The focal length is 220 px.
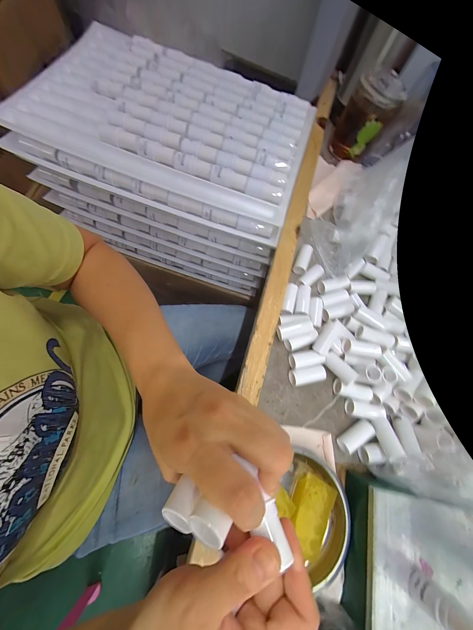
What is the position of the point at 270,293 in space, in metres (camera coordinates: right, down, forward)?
(0.050, -0.032, 0.319)

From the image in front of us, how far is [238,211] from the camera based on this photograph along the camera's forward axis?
1.120 ft

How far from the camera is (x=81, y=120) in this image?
34.3cm

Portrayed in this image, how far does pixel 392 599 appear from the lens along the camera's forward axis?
0.21 m

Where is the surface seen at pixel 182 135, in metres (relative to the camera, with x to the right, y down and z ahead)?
(-0.085, -0.281, 0.344)

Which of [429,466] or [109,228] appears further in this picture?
[109,228]

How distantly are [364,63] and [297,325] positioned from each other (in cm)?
50.3

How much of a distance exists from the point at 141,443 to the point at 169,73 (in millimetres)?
640

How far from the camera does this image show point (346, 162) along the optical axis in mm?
448

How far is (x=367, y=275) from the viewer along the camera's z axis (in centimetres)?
36.5

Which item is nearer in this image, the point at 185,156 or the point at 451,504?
the point at 451,504

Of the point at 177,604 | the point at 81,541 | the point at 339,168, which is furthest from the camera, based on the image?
the point at 339,168

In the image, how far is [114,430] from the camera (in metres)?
0.29

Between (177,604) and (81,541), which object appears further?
(81,541)

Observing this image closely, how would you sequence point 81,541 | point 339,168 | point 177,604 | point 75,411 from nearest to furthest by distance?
point 177,604
point 75,411
point 81,541
point 339,168

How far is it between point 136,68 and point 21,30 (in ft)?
1.79

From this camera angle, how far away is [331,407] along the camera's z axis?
0.996ft

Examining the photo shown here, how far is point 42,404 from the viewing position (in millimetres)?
193

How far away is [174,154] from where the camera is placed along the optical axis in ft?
1.09

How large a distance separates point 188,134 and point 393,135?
0.39 m

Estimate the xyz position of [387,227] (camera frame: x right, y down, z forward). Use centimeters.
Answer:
(26.3, -15.3, 38.3)

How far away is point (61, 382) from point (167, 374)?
117 millimetres

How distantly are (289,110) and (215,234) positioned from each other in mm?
272
